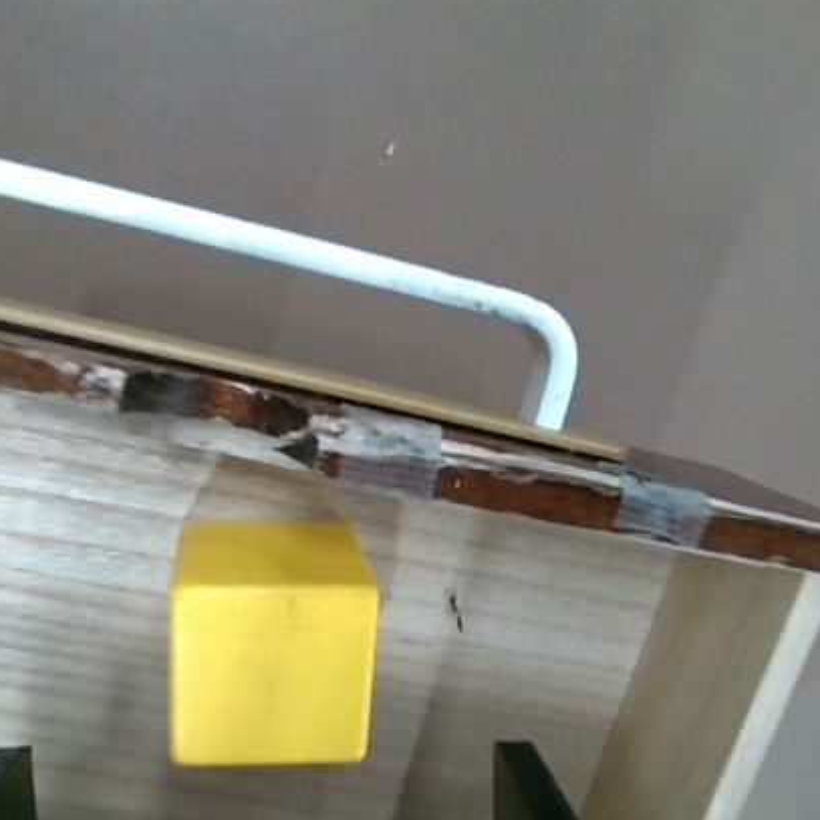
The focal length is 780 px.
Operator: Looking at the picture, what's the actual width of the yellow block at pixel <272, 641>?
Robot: 4.7 centimeters
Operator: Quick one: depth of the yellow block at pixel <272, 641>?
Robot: 17.5 centimeters
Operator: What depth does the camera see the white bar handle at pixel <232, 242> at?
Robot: 17.6 centimeters
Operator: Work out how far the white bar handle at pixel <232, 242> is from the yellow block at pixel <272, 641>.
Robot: 9.0 centimeters
